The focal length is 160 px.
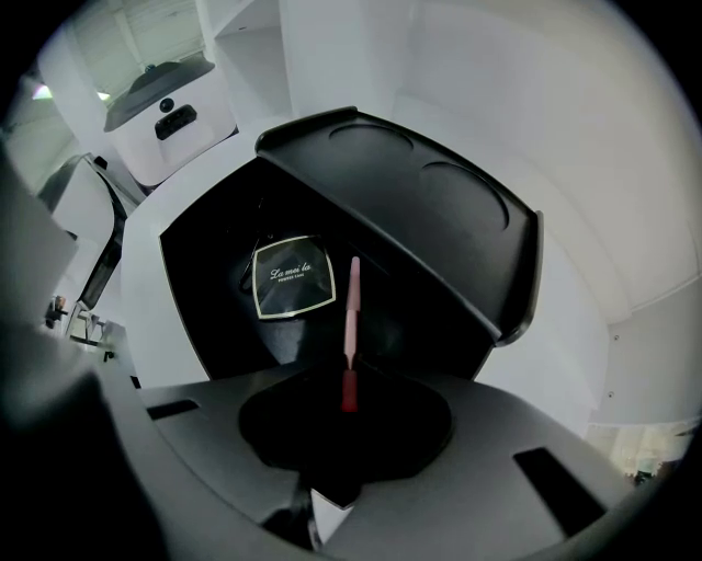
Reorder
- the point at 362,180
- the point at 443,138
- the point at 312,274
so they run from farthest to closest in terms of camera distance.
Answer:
the point at 443,138, the point at 312,274, the point at 362,180

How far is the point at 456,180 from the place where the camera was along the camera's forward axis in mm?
111

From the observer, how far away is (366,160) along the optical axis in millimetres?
112

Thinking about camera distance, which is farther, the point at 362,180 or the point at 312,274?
the point at 312,274

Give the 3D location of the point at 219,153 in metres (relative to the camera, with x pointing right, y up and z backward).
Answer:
(-0.275, 0.257, -0.241)

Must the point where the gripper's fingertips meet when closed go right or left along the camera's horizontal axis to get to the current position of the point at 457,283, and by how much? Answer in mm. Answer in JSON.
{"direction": "right", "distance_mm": 61}

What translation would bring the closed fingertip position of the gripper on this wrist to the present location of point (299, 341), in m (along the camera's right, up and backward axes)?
(-0.033, 0.003, -0.015)

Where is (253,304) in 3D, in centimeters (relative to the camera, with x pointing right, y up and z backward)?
(-8.5, -2.3, -13.0)

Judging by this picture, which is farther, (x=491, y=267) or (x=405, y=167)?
(x=405, y=167)

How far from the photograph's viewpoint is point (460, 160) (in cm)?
12.0

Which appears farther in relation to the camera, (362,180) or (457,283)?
(362,180)

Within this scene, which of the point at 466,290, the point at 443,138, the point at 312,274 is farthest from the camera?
the point at 443,138

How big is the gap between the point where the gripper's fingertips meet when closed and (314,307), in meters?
0.04

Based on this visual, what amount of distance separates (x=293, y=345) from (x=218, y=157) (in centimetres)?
38.8

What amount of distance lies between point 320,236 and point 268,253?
0.154 feet

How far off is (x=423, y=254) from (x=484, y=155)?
29.8 cm

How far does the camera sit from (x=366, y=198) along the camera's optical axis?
0.10 metres

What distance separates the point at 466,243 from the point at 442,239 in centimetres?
1.7

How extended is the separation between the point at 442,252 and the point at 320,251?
8.8 cm

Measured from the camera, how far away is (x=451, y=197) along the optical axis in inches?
3.97

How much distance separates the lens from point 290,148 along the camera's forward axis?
0.386 feet

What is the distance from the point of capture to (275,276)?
123 millimetres

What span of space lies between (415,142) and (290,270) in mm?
167

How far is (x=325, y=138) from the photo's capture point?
12.5 centimetres

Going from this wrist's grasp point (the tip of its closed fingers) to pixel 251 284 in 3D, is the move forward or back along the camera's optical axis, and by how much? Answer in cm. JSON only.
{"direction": "forward", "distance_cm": 3.0}

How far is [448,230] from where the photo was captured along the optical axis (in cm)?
8.8

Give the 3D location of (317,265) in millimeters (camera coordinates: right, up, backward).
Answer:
(-27, 9, -127)
